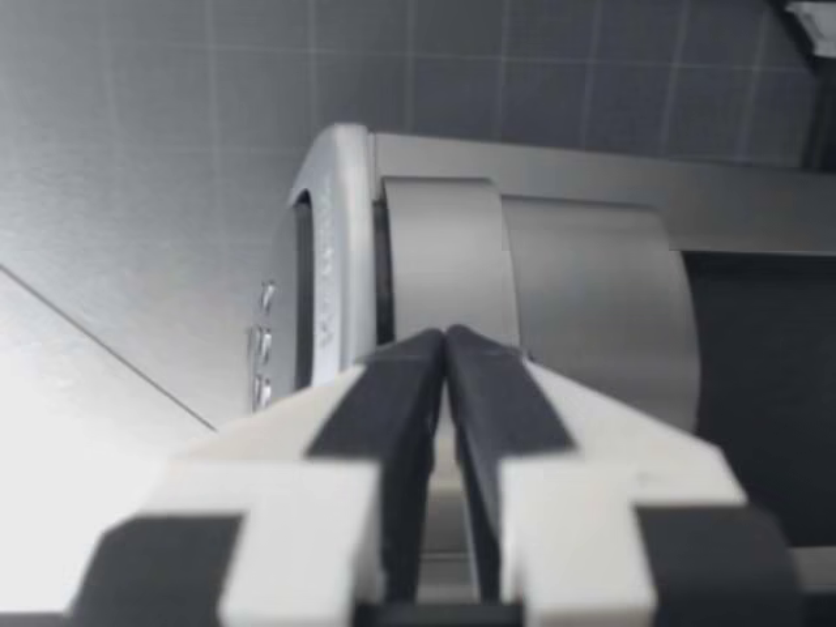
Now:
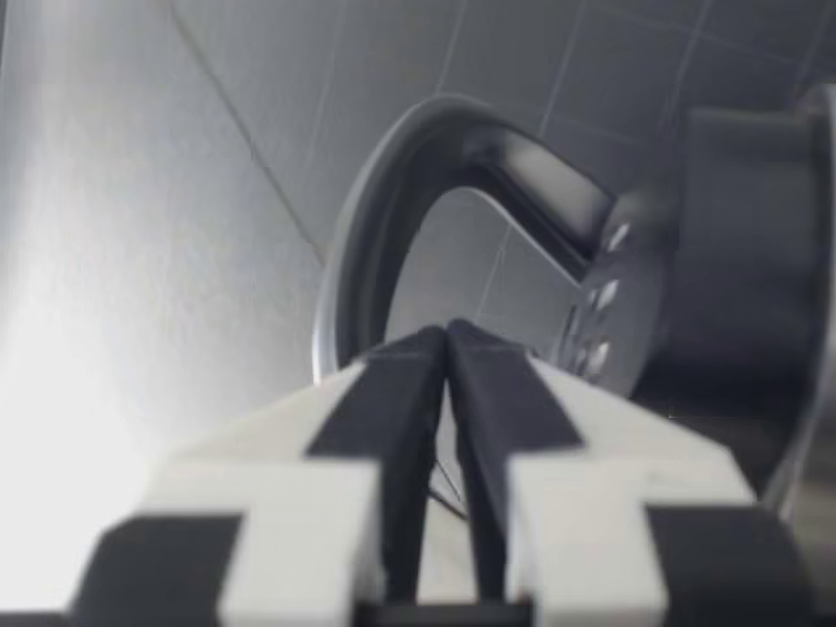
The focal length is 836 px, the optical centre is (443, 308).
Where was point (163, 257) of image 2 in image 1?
out of view
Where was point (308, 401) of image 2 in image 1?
on the gripper
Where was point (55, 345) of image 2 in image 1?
out of view
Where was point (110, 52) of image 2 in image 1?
out of view
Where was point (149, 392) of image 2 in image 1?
out of view
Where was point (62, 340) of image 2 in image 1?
out of view
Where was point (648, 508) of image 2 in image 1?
on the gripper
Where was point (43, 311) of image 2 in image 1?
out of view
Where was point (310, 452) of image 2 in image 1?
on the gripper
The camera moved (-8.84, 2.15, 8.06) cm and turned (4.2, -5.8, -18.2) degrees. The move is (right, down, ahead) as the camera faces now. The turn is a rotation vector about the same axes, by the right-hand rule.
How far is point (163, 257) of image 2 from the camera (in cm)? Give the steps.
Match in image 1: out of view, so can't triangulate
Depth ~ 39.2 cm
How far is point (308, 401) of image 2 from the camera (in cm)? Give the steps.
Match in image 1: it moves with the camera, so can't triangulate
Depth ~ 8.4 cm
